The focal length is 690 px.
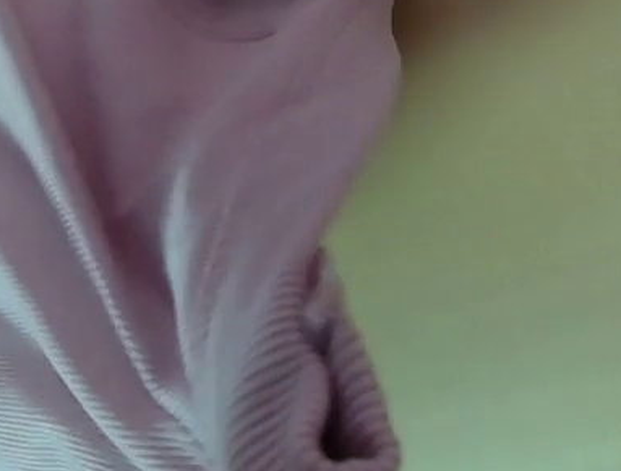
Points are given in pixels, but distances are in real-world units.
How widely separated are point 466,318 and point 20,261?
0.565 ft

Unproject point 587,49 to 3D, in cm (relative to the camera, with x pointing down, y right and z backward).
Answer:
(-6.9, 10.5, -23.6)

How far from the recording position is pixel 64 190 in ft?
0.61

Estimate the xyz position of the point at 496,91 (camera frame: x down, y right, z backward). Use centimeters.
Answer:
(-5.5, 7.3, -25.6)

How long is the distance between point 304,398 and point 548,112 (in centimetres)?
20.1

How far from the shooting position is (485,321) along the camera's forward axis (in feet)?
0.88

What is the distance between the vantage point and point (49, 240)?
0.639 ft

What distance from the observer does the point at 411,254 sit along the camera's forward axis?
0.926ft

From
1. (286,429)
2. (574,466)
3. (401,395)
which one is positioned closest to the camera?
(286,429)

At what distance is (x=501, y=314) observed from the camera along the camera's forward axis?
0.870 feet

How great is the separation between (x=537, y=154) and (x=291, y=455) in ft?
0.67

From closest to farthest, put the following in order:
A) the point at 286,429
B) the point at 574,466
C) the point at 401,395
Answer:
the point at 286,429
the point at 574,466
the point at 401,395

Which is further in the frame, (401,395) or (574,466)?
(401,395)

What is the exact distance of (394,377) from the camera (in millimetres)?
292

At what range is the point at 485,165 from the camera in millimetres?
262

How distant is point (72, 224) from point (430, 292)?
0.15 meters

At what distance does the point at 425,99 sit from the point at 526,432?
144mm

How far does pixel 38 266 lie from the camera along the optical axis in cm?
19.2

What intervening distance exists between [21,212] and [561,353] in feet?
0.67

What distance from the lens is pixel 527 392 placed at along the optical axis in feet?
0.86

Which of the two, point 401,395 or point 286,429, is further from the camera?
point 401,395

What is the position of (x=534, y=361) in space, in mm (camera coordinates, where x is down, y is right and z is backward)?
(52, 89, -260)
